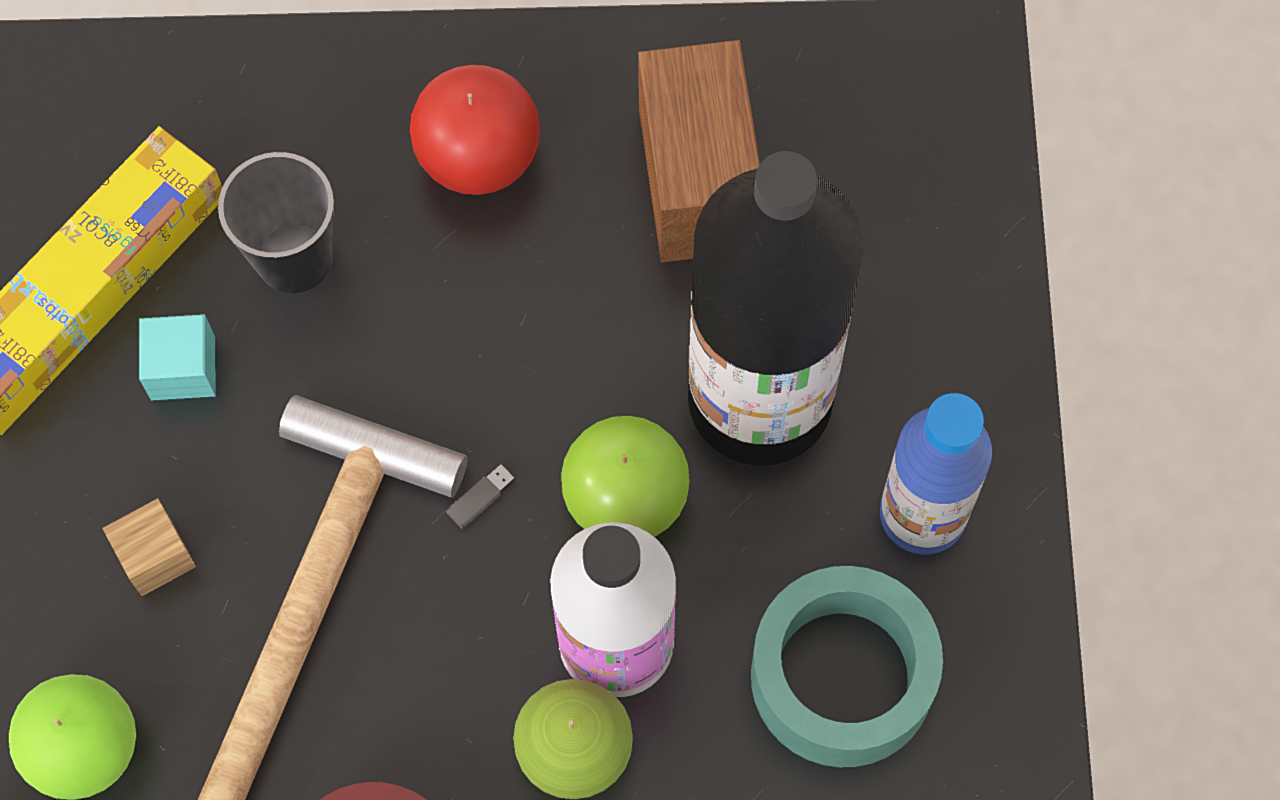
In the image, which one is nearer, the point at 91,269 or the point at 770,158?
the point at 770,158

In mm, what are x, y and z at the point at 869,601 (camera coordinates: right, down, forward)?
(131, 115, 1422)

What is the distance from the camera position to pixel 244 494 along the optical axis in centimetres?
148.4

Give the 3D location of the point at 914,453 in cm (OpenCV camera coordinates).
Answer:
(14.9, 2.9, 135.3)

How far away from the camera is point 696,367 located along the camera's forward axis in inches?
55.38

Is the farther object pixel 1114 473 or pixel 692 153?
pixel 1114 473

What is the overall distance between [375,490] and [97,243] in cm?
22.6

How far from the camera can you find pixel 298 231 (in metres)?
1.538

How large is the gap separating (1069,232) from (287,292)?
1.149 m

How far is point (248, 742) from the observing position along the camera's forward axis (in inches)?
55.44

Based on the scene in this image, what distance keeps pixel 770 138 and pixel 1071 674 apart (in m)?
0.384

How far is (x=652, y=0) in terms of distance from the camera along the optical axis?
2564mm

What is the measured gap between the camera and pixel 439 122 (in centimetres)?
149.2

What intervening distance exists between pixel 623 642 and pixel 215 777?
0.258 meters

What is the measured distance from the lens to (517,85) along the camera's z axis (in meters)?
1.511

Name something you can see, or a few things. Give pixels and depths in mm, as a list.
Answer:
- hammer (320, 567): 1442 mm

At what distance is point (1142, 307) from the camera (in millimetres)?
2445

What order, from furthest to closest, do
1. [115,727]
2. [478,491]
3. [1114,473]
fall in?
[1114,473] → [478,491] → [115,727]
